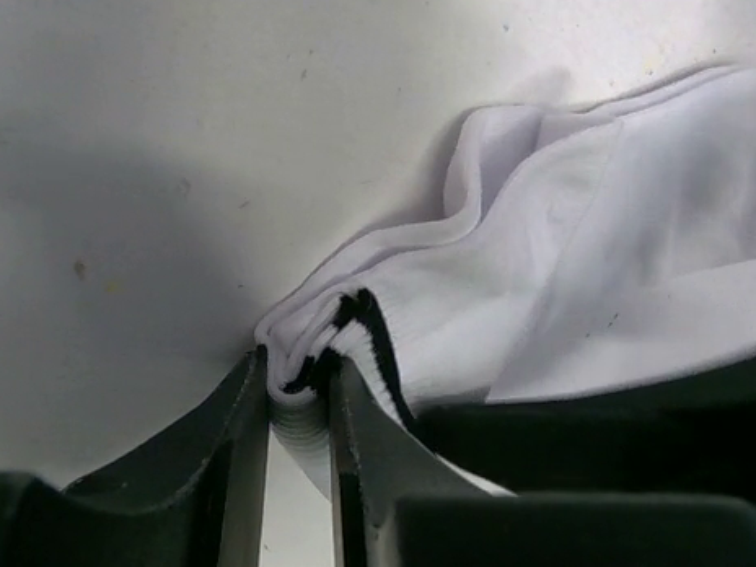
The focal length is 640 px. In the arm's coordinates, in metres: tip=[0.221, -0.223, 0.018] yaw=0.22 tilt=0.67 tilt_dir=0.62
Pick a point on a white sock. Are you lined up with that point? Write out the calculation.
White sock: at (699, 173)
Spot straight below the gripper: (287, 354)
Gap right in the image ≈ 0.158 m
Gap up in the image ≈ 0.008 m
Image right, in the arm's axes = (cos(yaw), sin(yaw)) = (cos(0.22), sin(0.22)) = (0.976, 0.218)
Image up, in the arm's axes = (-sin(yaw), cos(yaw)) = (-0.218, 0.976)
Move = gap right * image right + gap up * image up = 0.158 * (0.976, 0.218) + 0.008 * (-0.218, 0.976) = (0.152, 0.042) m
Target = tip + move = (0.221, -0.223) + (0.152, 0.042) = (0.373, -0.181) m
Length of the move = sqrt(0.152^2 + 0.042^2) = 0.158 m
Lined up (within 0.02 m)? 0.158 >= 0.02, so no
